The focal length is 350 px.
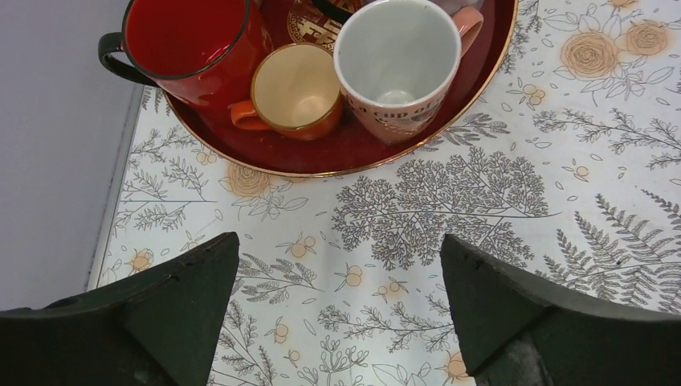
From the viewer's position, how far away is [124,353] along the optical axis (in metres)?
0.07

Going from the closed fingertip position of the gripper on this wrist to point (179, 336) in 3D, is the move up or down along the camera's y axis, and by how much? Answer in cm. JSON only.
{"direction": "down", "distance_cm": 2.1}

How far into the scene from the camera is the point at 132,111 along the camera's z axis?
1.055ft

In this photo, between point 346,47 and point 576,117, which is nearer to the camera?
point 346,47

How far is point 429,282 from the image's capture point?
0.811ft

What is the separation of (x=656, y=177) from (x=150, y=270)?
1.010 feet

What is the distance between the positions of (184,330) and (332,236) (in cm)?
17.0

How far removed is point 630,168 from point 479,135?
104 mm

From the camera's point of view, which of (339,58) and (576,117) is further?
(576,117)

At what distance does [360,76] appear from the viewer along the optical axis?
227 millimetres

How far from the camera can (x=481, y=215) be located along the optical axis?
0.25 meters

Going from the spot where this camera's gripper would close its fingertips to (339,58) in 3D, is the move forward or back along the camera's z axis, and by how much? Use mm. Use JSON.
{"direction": "forward", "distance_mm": 40}

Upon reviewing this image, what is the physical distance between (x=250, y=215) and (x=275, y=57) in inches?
4.82

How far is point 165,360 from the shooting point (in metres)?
0.09

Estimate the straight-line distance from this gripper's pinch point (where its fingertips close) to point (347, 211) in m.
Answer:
0.12

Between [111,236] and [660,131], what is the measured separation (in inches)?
17.22

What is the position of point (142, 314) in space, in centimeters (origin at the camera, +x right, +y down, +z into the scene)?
(-4.6, 2.7, 7.8)

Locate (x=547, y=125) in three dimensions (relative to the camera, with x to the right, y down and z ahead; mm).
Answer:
(153, -53, 256)

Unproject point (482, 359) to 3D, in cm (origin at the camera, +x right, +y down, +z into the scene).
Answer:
(4.2, 4.9, 10.3)

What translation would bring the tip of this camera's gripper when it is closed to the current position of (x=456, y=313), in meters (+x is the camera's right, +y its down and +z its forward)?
(0.044, 0.024, -0.023)

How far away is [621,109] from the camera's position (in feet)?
0.82

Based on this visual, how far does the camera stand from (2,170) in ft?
0.82

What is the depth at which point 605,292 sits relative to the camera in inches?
8.96

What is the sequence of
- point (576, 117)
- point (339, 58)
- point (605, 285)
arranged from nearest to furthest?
point (339, 58) < point (605, 285) < point (576, 117)

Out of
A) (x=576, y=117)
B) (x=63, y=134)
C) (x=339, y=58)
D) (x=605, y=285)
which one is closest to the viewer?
(x=339, y=58)

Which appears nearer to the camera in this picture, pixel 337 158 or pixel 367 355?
pixel 367 355

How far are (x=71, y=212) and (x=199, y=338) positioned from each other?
0.858 feet
